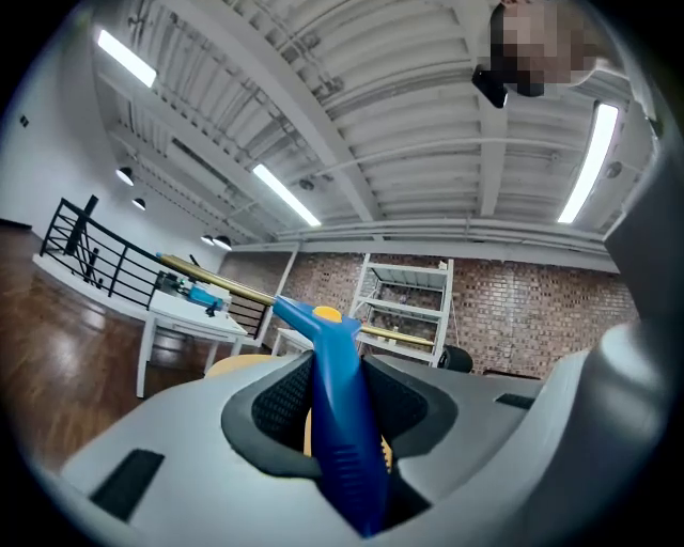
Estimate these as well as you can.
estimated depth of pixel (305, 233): 343 centimetres
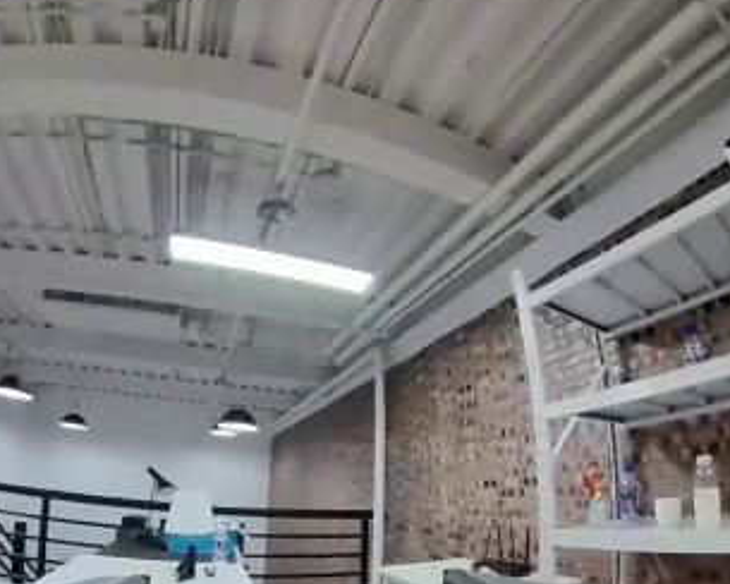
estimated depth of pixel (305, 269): 213 centimetres
